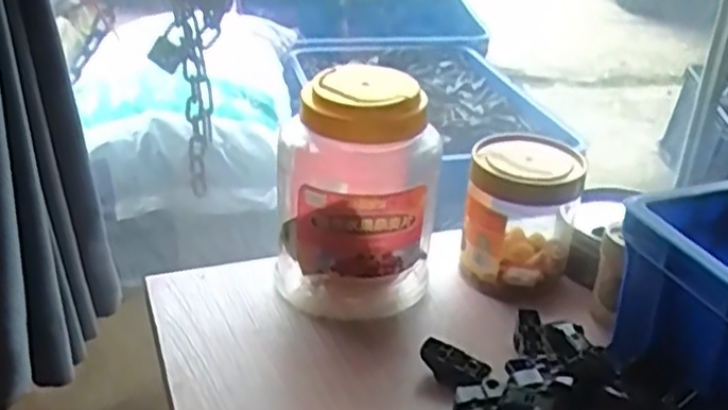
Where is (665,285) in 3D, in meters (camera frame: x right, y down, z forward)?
(0.181, 0.048, 0.468)

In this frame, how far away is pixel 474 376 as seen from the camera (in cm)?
50.8

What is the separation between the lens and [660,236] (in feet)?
1.491

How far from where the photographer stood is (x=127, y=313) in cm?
117.3

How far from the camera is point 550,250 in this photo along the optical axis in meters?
0.619

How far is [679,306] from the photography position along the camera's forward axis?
1.510 feet

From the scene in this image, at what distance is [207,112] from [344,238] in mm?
585

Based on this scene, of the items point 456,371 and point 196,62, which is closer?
point 456,371

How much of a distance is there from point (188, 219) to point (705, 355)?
0.799 metres

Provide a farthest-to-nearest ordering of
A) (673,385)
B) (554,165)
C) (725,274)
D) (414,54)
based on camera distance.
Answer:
(414,54) > (554,165) > (673,385) > (725,274)

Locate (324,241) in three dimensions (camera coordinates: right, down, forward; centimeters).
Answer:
(-2.8, 2.6, 54.6)

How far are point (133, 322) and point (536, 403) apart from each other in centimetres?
83.5

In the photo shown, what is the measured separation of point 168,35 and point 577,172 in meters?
0.666

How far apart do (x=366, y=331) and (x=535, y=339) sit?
0.121m

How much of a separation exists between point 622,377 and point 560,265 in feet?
0.498

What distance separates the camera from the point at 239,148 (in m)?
1.152

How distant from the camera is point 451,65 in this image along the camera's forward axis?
1.740 meters

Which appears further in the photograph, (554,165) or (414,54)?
(414,54)

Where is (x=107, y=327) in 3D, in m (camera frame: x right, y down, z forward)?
(-0.376, 0.180, 1.147)

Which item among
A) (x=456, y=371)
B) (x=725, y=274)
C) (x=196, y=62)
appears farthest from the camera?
(x=196, y=62)

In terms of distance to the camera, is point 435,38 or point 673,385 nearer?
point 673,385

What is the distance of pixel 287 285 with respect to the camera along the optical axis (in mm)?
611

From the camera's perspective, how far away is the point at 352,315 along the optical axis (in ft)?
1.907
